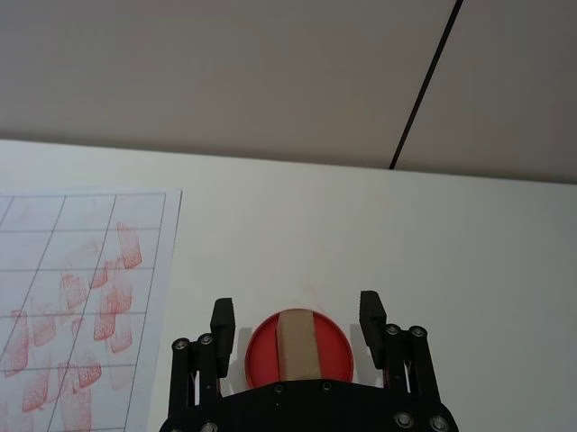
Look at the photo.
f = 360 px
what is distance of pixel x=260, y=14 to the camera 21.8 centimetres
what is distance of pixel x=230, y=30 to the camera 22.7 centimetres
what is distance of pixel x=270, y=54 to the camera 23.9 centimetres
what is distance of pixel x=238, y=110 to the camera 27.7 centimetres
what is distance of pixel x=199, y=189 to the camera 28.4 centimetres
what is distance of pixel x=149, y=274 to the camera 24.6 centimetres
